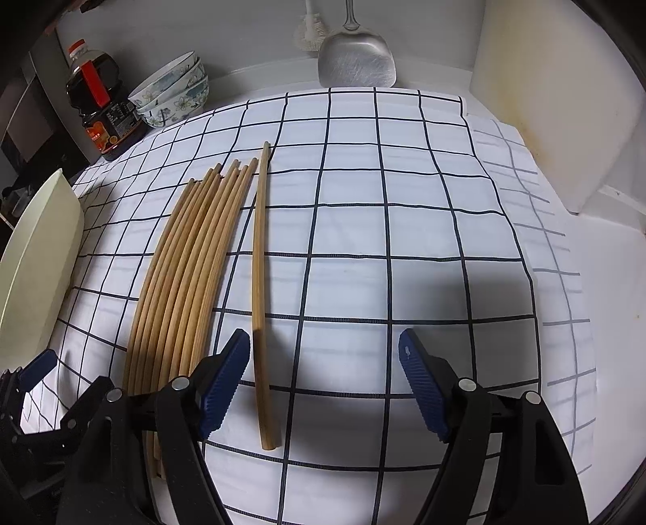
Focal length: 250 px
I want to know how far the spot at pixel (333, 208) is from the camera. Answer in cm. about 16.1 cm
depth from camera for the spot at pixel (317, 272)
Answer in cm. about 14.2 cm
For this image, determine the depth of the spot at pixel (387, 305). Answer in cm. about 12.9 cm
